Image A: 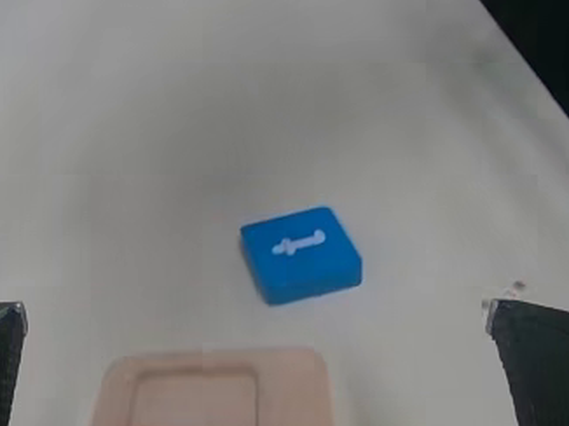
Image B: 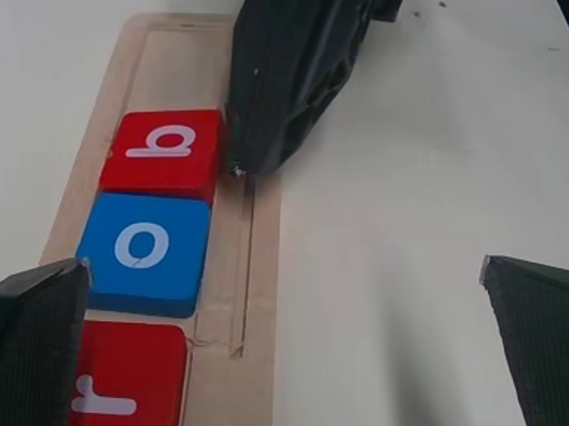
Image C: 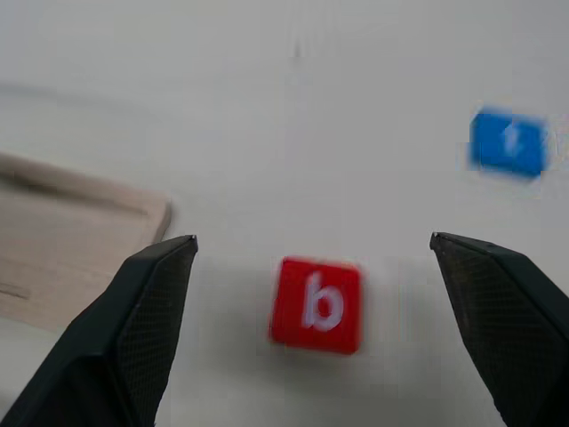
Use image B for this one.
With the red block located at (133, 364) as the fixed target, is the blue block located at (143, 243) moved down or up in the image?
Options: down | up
down
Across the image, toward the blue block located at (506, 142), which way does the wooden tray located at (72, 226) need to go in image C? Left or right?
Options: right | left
right
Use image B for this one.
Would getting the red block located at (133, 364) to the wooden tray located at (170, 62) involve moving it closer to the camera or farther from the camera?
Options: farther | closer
farther
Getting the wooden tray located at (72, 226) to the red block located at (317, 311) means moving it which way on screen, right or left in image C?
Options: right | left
right
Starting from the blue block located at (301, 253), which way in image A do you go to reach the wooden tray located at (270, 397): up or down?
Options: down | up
down
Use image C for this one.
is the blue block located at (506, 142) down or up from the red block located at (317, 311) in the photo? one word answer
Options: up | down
up
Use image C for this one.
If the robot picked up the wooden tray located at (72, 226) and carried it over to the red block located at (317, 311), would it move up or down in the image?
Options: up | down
down
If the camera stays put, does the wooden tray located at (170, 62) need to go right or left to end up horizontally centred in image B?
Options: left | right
right
